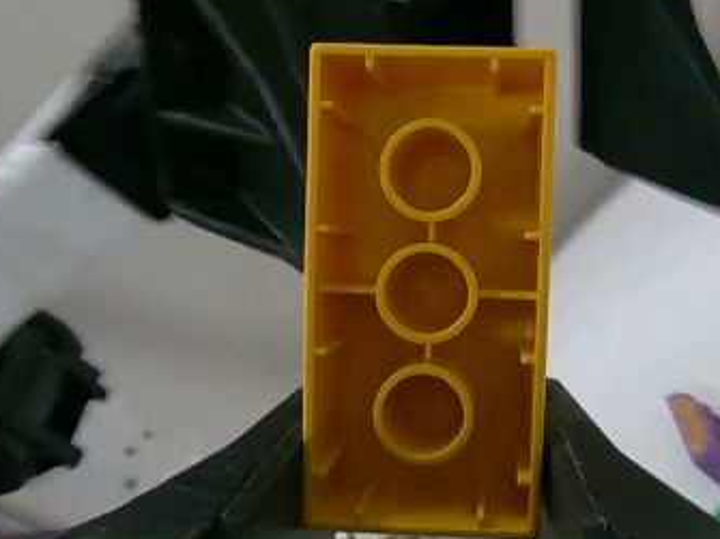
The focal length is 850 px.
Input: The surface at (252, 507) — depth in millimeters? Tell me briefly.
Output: Estimated at 88 mm.
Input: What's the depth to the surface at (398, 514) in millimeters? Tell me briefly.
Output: It's 114 mm away.
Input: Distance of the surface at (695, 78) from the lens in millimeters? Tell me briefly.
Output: I'd estimate 177 mm.
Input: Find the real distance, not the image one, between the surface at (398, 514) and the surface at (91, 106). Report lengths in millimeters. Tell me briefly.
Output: 254 mm or so.
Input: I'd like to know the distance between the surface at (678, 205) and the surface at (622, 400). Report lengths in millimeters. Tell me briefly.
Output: Straight line: 201 mm.
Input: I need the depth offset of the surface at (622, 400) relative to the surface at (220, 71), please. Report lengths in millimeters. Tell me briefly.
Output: Roughly 445 mm farther from the camera.
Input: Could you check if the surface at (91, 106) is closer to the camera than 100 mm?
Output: no
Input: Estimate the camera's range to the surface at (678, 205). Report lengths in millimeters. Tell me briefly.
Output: Estimated at 740 mm.
